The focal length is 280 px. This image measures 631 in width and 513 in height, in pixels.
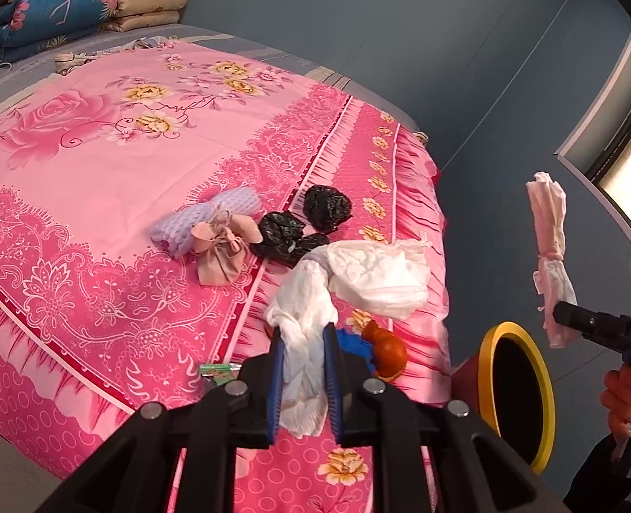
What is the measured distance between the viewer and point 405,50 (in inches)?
47.04

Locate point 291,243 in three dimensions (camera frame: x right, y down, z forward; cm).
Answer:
(-2.9, -1.6, 33.8)

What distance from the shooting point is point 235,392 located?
0.242ft

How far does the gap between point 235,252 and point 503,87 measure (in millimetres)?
1790

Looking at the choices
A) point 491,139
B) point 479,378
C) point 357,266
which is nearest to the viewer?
point 357,266

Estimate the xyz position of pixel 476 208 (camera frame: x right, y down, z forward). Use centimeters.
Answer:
(72.3, -22.0, 108.4)

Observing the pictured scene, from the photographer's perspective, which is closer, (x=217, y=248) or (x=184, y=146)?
(x=217, y=248)

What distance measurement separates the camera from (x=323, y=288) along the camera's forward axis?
13.0 centimetres

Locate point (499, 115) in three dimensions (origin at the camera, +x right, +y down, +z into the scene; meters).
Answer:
(1.028, -0.785, 1.137)

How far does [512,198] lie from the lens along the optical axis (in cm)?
85.9

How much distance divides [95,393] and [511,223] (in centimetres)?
113.9

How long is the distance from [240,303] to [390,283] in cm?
18.8

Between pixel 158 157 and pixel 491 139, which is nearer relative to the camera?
pixel 158 157

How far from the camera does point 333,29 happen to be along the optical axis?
1.21 m

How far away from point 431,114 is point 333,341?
1.73 meters

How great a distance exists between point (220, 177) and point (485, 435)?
42.5cm

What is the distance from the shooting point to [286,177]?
45.8 cm

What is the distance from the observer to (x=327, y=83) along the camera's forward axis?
109.3 cm

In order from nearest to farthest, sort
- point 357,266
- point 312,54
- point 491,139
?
1. point 357,266
2. point 491,139
3. point 312,54

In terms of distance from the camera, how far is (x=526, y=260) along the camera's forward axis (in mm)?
675

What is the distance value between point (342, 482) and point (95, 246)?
35.7cm

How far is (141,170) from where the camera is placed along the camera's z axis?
1.099 ft

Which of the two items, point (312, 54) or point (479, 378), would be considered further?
point (312, 54)
